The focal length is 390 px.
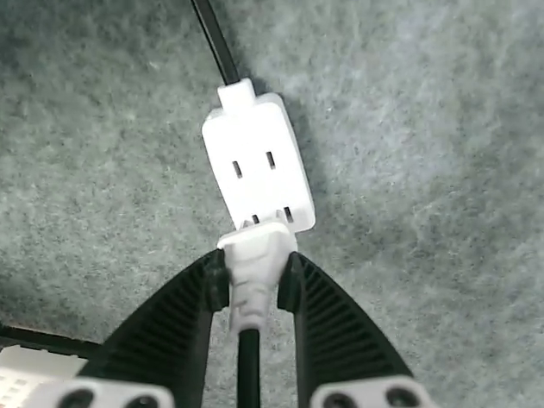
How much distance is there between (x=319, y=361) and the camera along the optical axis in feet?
0.289

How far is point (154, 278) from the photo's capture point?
0.610ft

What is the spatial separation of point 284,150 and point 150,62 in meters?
0.058

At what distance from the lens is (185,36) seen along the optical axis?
0.136 meters

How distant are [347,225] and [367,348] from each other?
0.085m

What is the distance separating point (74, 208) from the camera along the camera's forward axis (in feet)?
0.554

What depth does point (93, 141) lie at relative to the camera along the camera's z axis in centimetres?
15.4

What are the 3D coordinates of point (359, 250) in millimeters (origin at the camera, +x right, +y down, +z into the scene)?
(39, 21, 177)

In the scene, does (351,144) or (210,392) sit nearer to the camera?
(351,144)

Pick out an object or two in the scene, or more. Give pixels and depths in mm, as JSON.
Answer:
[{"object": "white plug", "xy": [254, 264], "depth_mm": 127}]

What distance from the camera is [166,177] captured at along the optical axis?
0.161m

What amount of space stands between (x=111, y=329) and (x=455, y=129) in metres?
0.185

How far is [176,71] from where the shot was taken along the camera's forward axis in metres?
0.141

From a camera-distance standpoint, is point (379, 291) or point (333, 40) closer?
point (333, 40)

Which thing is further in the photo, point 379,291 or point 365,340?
point 379,291

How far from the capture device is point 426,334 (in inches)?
7.87

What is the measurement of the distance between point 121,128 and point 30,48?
0.040 m

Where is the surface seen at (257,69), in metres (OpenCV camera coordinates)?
(-0.005, -0.049, 0.141)
